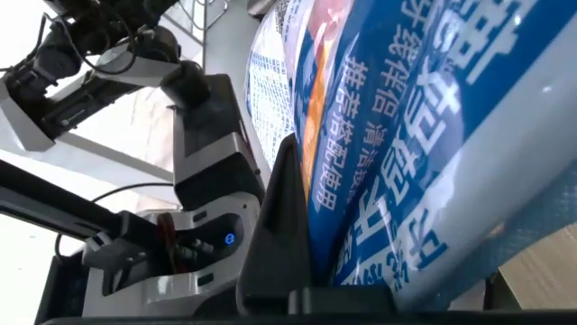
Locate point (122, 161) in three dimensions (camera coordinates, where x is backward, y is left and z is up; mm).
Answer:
(-1834, 1044, -9)

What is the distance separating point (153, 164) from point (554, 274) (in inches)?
82.36

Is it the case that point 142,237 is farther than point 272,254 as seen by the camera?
Yes

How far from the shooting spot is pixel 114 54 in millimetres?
481

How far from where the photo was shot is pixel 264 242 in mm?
74

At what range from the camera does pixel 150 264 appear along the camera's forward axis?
0.394 meters

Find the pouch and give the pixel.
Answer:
(406, 135)

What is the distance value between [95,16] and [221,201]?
0.352 m

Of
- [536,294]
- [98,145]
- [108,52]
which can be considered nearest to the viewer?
[536,294]

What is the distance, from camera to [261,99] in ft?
0.448

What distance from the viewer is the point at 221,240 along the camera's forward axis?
1.509 ft

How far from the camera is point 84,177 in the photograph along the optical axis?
1786 mm

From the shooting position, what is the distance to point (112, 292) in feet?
1.357

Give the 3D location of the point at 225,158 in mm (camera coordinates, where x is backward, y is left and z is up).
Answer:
(-485, 102, 2)

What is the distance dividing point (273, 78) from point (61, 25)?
20.05 inches

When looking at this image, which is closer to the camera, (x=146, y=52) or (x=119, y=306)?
(x=119, y=306)

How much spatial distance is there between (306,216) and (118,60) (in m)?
0.524

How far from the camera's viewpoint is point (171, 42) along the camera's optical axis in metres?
0.528
